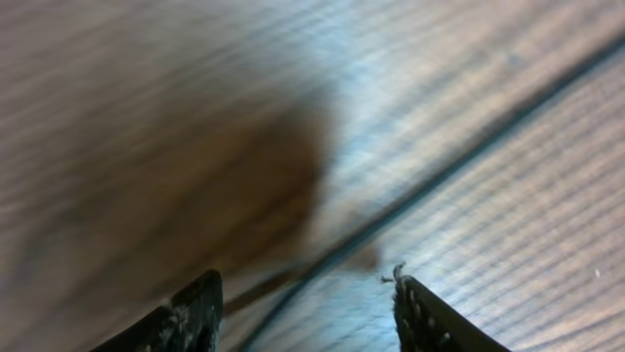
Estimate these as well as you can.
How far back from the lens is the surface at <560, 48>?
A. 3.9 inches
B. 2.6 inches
A.
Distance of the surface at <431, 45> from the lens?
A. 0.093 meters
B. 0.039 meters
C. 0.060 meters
A.
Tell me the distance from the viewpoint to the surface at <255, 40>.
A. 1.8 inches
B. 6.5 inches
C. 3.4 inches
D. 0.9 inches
C.
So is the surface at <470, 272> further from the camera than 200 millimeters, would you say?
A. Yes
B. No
B.
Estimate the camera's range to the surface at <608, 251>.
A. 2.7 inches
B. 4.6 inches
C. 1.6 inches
B.
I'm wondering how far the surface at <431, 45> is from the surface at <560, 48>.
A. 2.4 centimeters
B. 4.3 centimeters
B.
